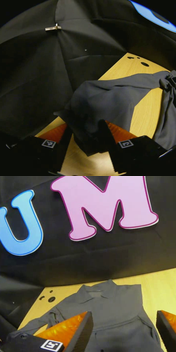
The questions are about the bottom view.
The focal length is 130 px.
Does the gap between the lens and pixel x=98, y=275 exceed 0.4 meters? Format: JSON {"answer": true}
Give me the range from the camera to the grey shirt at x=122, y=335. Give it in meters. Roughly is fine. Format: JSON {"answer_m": 0.37}
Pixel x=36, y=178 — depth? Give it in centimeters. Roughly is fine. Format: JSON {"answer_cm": 36}
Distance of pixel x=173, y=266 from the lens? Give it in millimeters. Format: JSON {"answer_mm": 564}
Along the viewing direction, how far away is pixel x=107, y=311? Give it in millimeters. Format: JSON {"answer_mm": 502}
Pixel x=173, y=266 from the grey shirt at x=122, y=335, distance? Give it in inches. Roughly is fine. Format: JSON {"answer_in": 19}
